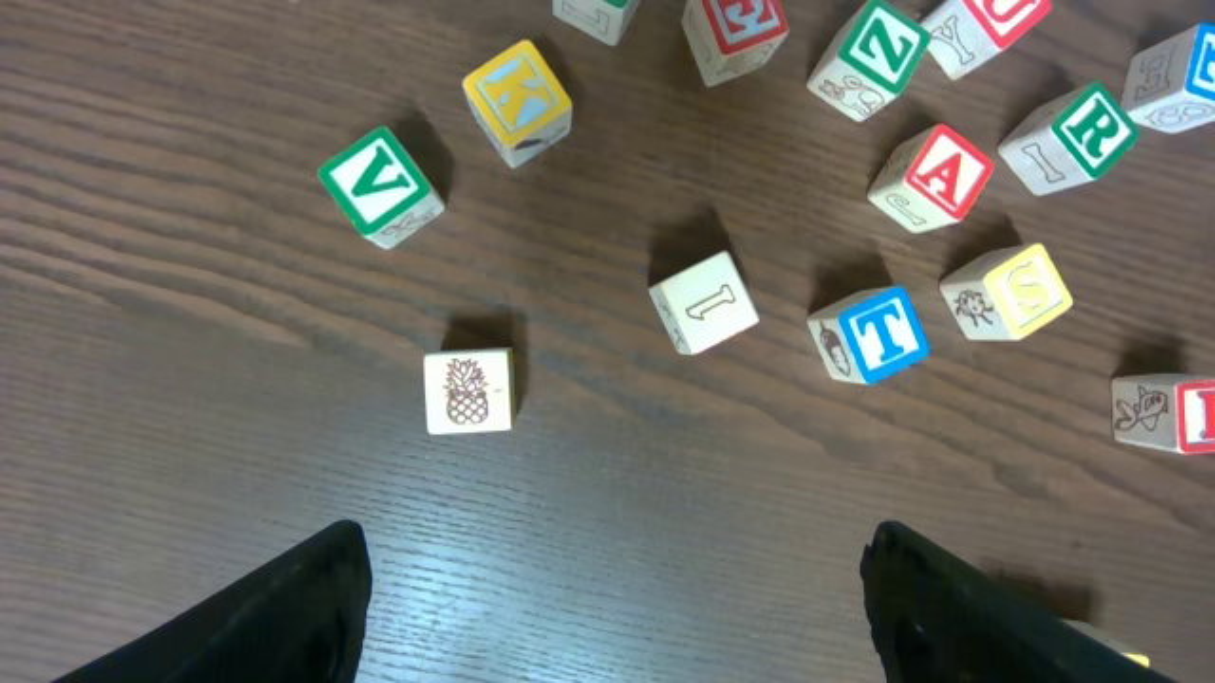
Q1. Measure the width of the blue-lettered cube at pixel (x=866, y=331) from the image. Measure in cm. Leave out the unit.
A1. 3.8

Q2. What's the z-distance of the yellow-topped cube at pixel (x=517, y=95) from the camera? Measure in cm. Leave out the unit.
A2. 22.4

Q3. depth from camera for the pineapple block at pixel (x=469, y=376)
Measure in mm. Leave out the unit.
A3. 222

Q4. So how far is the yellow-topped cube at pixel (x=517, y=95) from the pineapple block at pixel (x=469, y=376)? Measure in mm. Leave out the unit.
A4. 104

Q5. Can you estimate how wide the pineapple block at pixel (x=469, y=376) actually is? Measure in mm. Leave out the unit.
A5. 31

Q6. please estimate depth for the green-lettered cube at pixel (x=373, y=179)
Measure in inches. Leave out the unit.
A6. 8.6

